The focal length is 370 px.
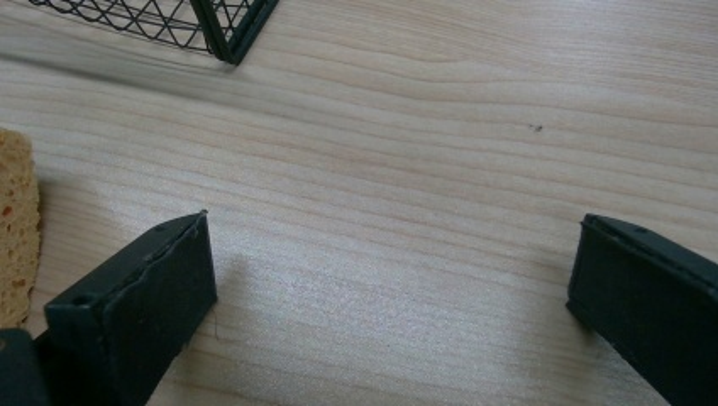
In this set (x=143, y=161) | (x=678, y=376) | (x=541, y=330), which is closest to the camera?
(x=678, y=376)

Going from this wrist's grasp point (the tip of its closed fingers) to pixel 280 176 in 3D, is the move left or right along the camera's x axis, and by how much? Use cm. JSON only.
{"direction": "left", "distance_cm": 3.3}

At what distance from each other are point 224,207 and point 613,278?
0.323 feet

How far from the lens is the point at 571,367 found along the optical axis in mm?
90

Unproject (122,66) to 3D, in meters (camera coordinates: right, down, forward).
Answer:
(-0.087, -0.050, 0.135)

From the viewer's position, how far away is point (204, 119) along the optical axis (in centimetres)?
12.4

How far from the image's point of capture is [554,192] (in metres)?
0.111

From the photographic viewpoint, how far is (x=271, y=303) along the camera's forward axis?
97 mm

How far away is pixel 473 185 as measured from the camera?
112mm

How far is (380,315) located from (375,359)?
11mm

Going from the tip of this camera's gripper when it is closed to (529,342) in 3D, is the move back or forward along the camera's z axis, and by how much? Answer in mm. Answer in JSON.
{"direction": "back", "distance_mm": 20}

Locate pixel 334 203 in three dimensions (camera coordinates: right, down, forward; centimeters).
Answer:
(-0.7, 0.0, 10.9)

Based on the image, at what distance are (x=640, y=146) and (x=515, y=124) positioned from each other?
0.132 ft

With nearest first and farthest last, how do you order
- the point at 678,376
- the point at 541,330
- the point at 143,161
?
the point at 678,376 < the point at 541,330 < the point at 143,161

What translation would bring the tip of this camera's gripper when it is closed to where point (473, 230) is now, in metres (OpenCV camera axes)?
(0.024, 0.002, -0.007)

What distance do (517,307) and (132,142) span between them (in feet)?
0.416

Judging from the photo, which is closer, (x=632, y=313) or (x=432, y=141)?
(x=632, y=313)

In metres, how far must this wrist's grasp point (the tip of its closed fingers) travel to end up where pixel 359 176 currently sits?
0.017

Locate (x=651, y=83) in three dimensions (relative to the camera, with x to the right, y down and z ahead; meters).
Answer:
(0.104, -0.042, 0.130)

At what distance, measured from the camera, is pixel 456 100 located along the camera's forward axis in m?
0.127

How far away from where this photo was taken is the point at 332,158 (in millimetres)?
117

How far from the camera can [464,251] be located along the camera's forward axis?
10.3cm

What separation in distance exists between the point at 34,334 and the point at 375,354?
84mm

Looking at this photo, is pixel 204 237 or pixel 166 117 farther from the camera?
pixel 166 117

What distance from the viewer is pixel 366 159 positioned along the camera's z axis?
116 mm

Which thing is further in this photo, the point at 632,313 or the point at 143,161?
the point at 143,161

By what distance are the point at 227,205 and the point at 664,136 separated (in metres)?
0.142
